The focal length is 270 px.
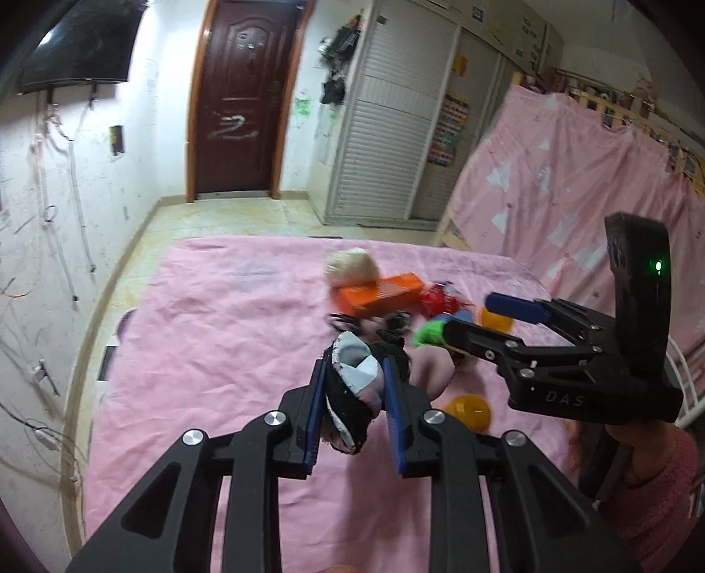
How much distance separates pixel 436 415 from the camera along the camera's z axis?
7.7cm

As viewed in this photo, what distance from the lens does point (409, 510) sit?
0.12 metres

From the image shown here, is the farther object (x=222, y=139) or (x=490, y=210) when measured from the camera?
(x=222, y=139)

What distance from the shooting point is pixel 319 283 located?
0.28 metres

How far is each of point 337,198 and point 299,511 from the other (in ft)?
6.92

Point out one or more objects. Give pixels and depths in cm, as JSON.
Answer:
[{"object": "black-and-white sock", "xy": [352, 387], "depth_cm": 10.4}, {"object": "pink sheet", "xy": [228, 331], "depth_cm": 20.4}]

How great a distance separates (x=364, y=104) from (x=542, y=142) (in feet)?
3.98

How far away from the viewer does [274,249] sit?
11.93 inches

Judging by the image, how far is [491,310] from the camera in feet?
0.71

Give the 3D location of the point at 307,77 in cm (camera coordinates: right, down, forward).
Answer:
(-39.9, -189.8, 170.2)

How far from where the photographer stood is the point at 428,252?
370 mm

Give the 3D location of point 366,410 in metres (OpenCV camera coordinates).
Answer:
(0.005, 0.044, 0.102)

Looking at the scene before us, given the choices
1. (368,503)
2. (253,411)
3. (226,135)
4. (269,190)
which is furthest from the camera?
(269,190)

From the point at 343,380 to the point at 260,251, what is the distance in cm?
23.2

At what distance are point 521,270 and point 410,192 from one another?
197.8 centimetres

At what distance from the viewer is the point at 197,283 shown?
0.765ft

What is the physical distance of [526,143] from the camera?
118.0 cm

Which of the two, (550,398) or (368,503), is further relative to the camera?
(368,503)
